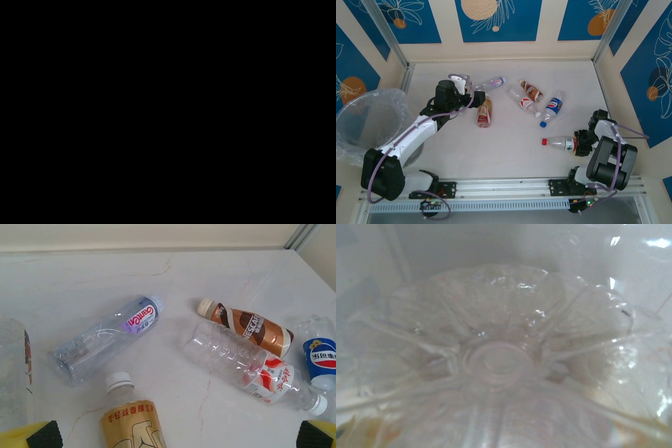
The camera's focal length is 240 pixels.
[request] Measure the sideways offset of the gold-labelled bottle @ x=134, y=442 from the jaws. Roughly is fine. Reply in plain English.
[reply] Just about 0.04 metres left.
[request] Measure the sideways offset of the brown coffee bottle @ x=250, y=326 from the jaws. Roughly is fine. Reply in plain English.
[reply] Just about 0.12 metres right.
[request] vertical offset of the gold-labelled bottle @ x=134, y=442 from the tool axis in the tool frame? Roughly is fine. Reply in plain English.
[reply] About 0.11 metres down.
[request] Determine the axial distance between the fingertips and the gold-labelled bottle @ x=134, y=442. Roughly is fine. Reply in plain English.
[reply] Around 0.09 metres to go.
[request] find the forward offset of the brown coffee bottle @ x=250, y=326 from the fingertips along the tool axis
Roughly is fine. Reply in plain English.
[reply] Close to 0.29 metres.
